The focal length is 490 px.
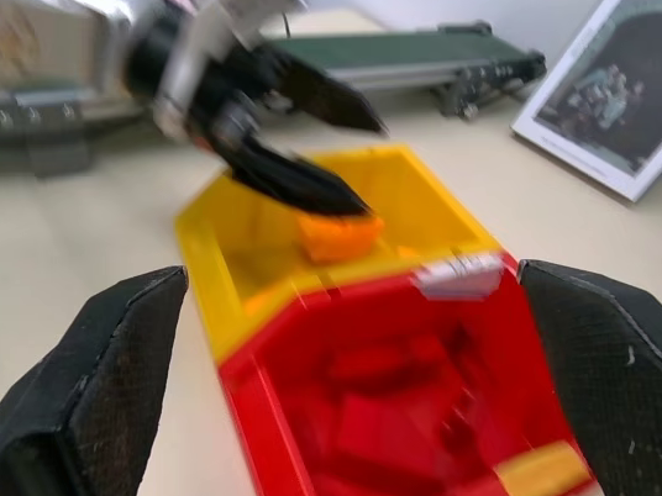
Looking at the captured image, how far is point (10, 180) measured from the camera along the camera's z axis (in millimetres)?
364

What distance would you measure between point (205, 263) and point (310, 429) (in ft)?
0.364

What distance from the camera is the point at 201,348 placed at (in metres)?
0.294

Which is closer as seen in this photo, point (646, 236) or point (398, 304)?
point (398, 304)

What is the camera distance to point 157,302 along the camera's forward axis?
3.34 inches

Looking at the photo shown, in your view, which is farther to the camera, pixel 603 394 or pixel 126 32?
pixel 126 32

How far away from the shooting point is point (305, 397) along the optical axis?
0.262 meters

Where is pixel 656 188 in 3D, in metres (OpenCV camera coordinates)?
(0.379, -0.070, 0.582)

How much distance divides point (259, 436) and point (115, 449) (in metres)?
0.155

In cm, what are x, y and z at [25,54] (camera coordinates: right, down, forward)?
(-14.6, -9.3, 22.1)

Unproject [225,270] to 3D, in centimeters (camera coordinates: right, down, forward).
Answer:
(-6.0, 1.3, 27.5)

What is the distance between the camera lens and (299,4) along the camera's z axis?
0.671 ft

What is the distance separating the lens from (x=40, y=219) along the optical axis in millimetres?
343

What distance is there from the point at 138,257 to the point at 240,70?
16.2 cm

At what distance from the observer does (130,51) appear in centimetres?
23.2

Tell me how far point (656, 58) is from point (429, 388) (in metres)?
0.464

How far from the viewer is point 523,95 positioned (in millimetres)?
671

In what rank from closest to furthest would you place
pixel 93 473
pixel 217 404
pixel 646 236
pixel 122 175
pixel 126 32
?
pixel 93 473 → pixel 126 32 → pixel 217 404 → pixel 122 175 → pixel 646 236

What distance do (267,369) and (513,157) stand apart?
0.442 m

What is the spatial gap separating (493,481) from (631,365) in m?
0.171

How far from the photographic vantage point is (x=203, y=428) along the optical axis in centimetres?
25.8

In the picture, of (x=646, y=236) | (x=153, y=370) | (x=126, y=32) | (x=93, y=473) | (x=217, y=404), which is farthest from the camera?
(x=646, y=236)

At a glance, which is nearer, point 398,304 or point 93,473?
point 93,473
